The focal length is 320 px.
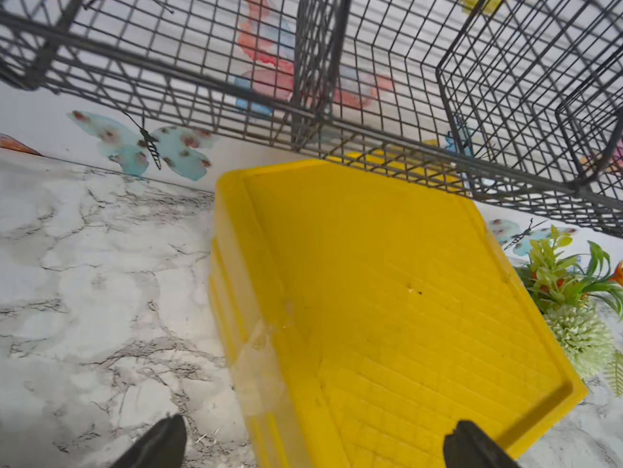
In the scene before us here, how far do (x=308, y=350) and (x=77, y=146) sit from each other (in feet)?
1.23

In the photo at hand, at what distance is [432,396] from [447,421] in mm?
14

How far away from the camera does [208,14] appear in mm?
254

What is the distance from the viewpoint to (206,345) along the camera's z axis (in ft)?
1.16

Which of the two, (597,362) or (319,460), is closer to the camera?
(319,460)

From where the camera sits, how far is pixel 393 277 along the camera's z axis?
0.20 meters

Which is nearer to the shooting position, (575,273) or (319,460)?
(319,460)

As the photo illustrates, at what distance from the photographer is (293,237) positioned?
0.612 feet

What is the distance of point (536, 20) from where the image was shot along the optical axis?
23.4 cm

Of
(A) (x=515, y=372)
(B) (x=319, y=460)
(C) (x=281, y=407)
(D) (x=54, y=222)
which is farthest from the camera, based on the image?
(D) (x=54, y=222)

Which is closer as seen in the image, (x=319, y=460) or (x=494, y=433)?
(x=319, y=460)

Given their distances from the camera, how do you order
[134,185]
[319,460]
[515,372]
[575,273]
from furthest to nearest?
[134,185], [575,273], [515,372], [319,460]

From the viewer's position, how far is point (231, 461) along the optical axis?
0.31 metres

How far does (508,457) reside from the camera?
7.2cm

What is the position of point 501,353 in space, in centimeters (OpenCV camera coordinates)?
(12.1, 7.1, 19.9)

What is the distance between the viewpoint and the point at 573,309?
0.984ft

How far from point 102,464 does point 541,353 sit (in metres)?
0.37

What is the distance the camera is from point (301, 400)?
0.15 metres

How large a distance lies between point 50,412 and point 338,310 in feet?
0.99

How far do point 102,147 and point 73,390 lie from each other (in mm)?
247

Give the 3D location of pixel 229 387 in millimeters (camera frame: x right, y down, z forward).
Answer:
(-89, 158, 342)

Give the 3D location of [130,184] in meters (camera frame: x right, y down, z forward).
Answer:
(-0.230, -0.058, 0.410)

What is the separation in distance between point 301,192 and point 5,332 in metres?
0.33
